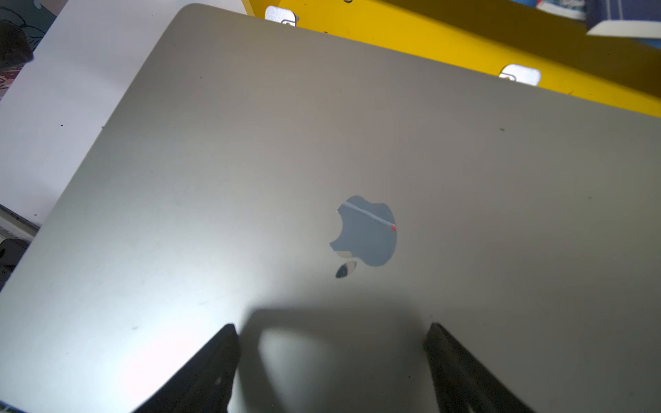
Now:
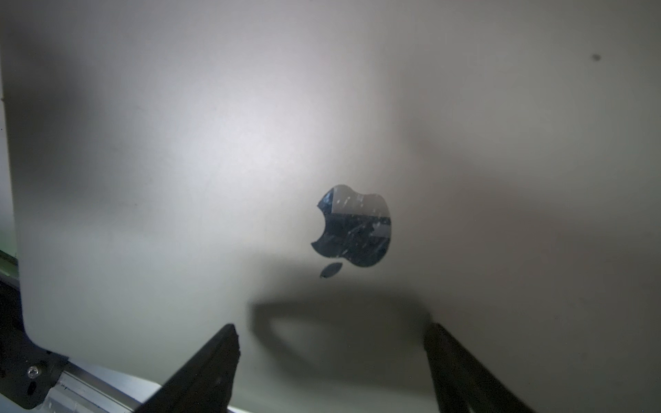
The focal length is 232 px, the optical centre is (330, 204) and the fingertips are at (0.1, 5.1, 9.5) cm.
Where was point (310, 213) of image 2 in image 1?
[330, 218]
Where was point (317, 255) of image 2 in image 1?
[334, 255]
